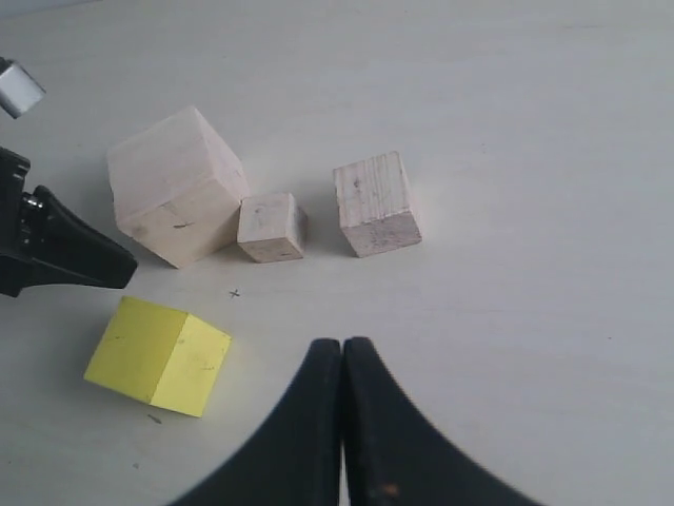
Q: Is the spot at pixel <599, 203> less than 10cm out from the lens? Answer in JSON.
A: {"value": false}
